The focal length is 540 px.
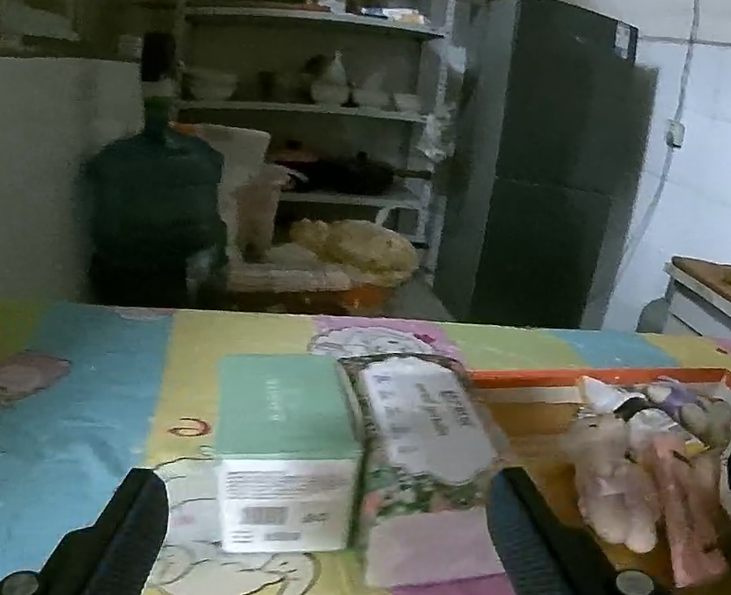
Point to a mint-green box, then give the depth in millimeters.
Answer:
[283,431], 238 millimeters

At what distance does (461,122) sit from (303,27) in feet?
2.613

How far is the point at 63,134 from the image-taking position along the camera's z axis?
77.0 centimetres

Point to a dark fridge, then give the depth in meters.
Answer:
(555,158), 1.969 meters

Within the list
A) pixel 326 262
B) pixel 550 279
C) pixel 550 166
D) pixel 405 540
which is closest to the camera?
pixel 405 540

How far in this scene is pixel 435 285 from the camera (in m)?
2.495

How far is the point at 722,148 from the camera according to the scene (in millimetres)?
1631

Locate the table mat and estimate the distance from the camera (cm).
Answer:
[55, 448], 28.9 cm

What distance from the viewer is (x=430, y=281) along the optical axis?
8.310ft

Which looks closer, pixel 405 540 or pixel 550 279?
pixel 405 540

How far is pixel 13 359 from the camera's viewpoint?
1.225 ft

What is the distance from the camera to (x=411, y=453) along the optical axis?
0.810ft

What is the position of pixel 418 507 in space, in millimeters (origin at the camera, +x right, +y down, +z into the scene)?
(23, 89, 216)

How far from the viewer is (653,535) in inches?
9.93

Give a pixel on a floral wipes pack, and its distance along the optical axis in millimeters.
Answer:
(423, 438), 258 millimeters

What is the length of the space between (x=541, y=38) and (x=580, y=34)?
0.553 ft

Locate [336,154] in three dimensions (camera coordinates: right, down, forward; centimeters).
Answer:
(-11.6, -60.0, 220.3)

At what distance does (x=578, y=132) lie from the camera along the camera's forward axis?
1.939 metres

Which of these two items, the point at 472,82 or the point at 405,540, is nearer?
the point at 405,540

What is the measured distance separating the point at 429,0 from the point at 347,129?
27.07 inches

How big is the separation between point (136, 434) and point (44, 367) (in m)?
0.124

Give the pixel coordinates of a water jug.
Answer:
(152, 203)

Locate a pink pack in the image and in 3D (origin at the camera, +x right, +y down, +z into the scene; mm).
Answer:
[691,519], at (186, 120, 243)
